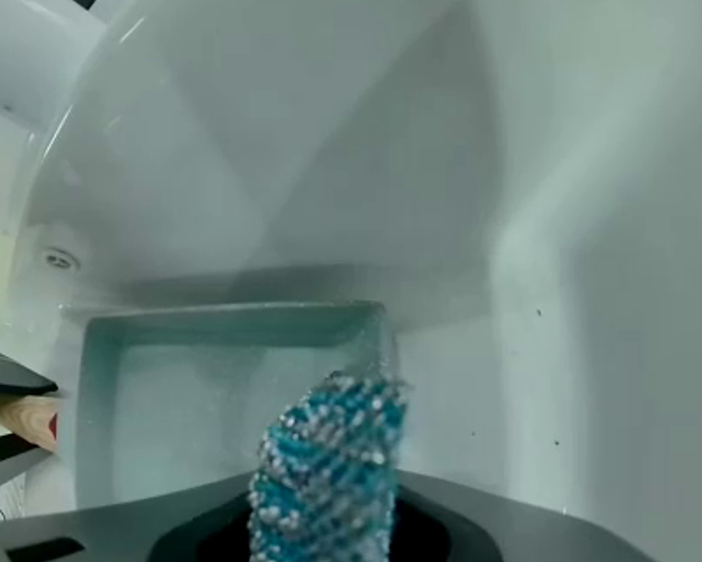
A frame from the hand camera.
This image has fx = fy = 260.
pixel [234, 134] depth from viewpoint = 76 millimetres.
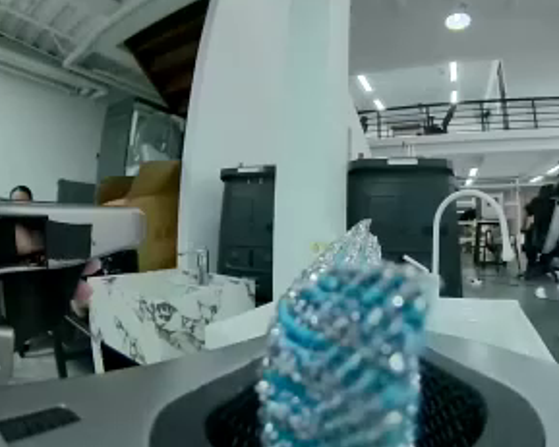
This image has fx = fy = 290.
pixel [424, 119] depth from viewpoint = 5460 millimetres.
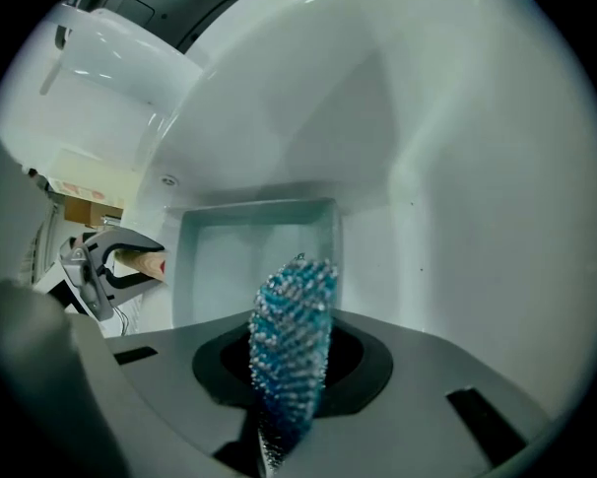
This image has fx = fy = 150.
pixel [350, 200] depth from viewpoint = 133 millimetres.
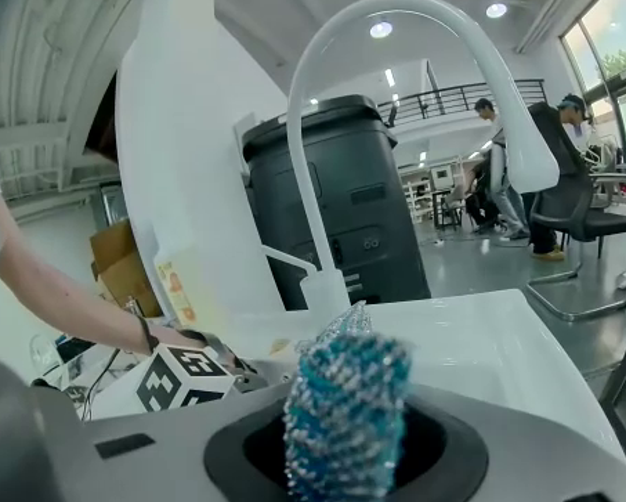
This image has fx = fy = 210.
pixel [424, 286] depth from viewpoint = 698 millimetres.
